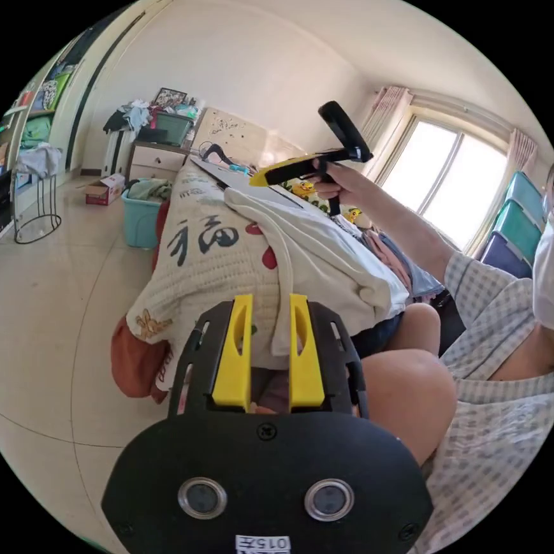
The range from the camera to the point at (127, 251) is 32.9 inches.
Straight-line distance, the point at (280, 428) to the point at (132, 238): 47.0 inches.
Of the point at (234, 139) and the point at (199, 366), the more distant from the viewpoint is the point at (234, 139).
In camera coordinates, the point at (280, 428) has a depth of 1.7 inches.
